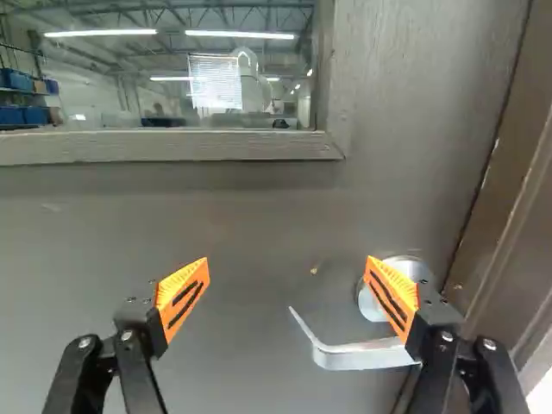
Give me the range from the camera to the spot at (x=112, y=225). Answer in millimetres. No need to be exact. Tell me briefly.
Depth: 169mm.

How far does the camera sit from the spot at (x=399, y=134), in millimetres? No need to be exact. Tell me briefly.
It's about 166mm away.

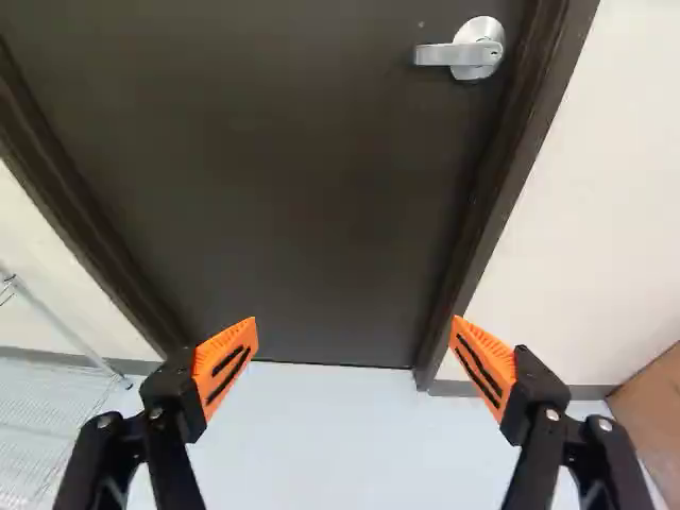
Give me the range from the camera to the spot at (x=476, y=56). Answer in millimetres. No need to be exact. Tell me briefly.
Depth: 347mm.

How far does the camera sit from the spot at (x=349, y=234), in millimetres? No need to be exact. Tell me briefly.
It's about 612mm away.

